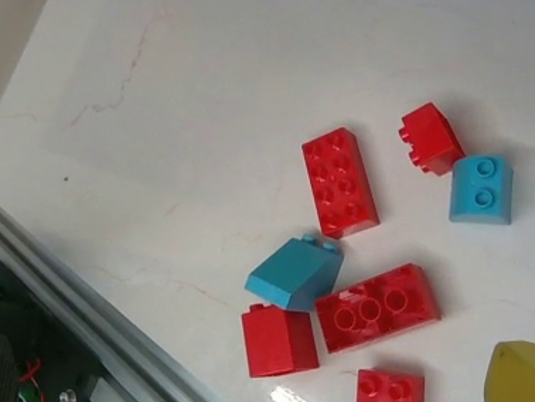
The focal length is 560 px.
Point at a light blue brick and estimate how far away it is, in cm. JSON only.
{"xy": [480, 179], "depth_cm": 28.9}
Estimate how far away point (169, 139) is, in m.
0.469
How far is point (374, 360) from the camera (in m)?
0.324
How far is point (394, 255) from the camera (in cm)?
33.3
